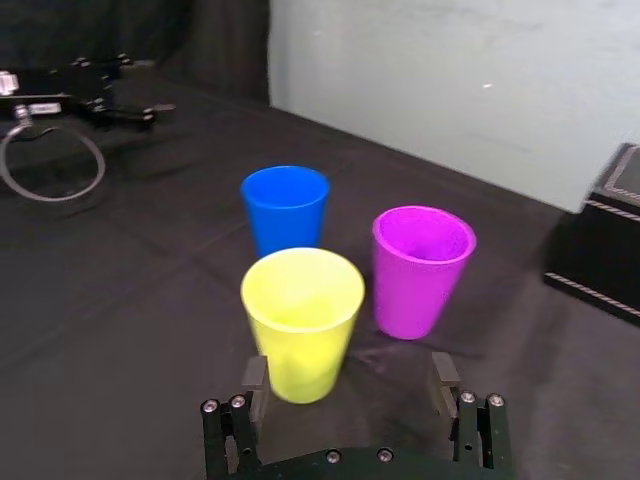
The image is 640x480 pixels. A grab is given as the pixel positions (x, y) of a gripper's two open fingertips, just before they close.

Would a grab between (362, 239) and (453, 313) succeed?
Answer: Yes

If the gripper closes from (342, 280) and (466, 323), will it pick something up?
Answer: No

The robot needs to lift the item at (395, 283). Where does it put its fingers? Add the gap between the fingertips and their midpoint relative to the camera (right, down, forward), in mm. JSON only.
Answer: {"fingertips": [[354, 251], [478, 282]], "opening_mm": 86, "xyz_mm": [63, 14, 274]}

